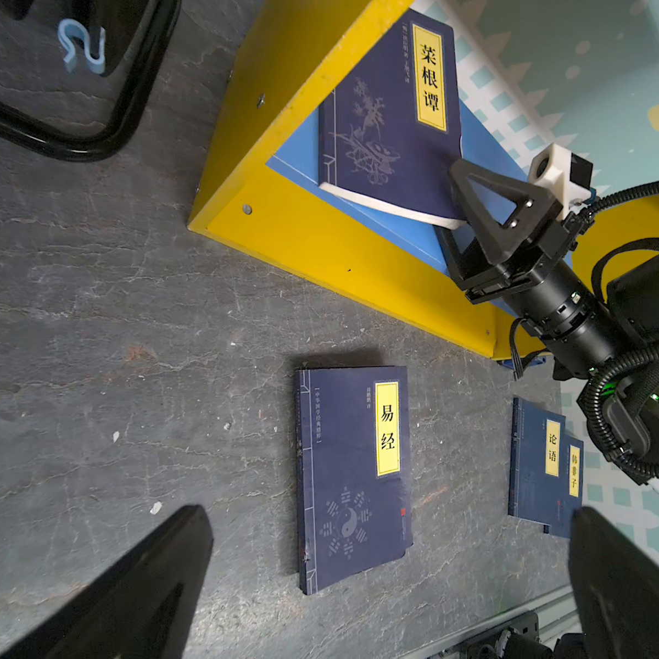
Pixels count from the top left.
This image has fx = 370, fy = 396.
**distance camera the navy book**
About 275 millimeters

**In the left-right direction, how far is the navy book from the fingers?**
Right 3 millimeters

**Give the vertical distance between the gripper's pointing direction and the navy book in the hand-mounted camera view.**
Up 92 millimeters

